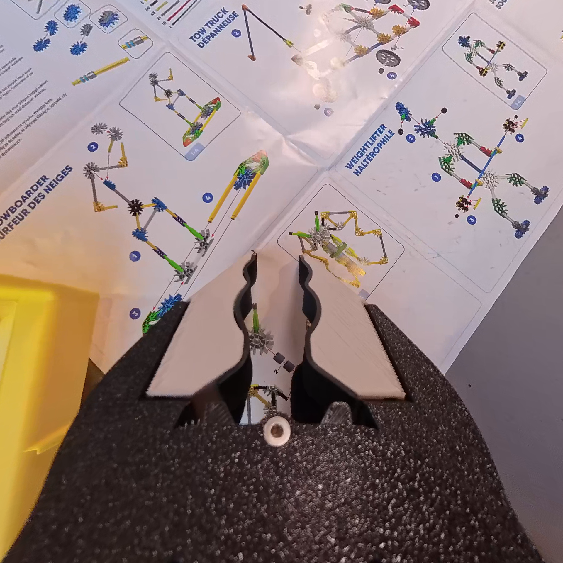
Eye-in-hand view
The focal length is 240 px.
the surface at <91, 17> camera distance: 6.4 in
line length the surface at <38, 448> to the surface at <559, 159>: 13.7 in
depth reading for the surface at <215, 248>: 6.0 in
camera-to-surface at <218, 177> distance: 6.2 in
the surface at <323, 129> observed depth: 6.6 in
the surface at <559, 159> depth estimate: 6.9 in
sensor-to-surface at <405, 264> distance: 6.3 in
